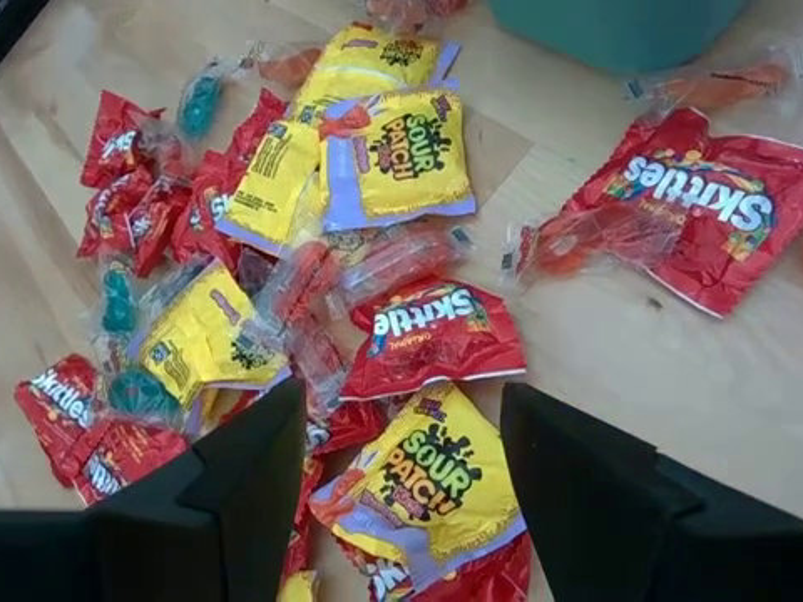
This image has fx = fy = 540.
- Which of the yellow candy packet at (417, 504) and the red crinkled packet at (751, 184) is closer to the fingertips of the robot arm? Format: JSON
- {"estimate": "yellow candy packet"}
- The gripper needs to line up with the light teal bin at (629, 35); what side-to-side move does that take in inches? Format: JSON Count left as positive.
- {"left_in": -4.3}
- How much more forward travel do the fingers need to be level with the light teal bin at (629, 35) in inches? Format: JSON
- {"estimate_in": 6.5}
